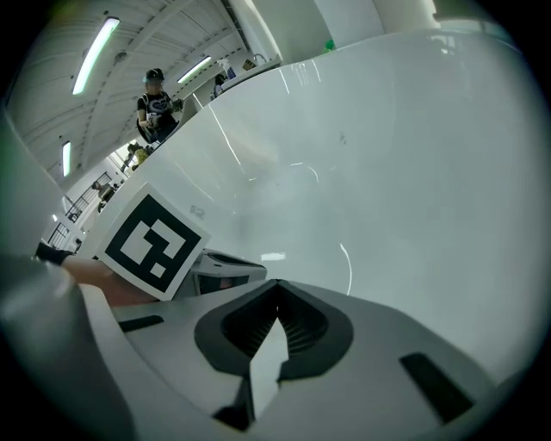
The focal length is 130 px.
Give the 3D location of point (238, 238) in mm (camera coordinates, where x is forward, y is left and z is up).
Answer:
(519, 160, -77)

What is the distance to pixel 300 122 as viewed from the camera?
0.521 meters

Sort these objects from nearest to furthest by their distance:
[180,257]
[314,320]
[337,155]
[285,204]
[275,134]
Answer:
[314,320] → [180,257] → [337,155] → [285,204] → [275,134]

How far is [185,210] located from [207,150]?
1.220ft

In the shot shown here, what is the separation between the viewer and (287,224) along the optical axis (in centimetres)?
48.4

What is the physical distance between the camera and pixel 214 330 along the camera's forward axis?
4.6 cm

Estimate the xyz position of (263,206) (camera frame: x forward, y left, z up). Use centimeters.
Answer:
(60.5, 6.6, 6.1)

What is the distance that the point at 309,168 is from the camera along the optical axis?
581mm

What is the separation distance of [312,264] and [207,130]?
0.807 meters

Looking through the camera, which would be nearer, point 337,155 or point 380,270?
point 380,270

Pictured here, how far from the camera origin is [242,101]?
0.582 metres

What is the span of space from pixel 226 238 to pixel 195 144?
471mm

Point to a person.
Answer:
(156, 102)

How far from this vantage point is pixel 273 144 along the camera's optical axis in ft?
2.265

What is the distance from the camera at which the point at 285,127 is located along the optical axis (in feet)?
1.997

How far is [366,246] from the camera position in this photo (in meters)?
0.259

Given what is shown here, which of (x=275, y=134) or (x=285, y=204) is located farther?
(x=275, y=134)

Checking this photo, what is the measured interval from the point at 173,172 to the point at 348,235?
600 millimetres
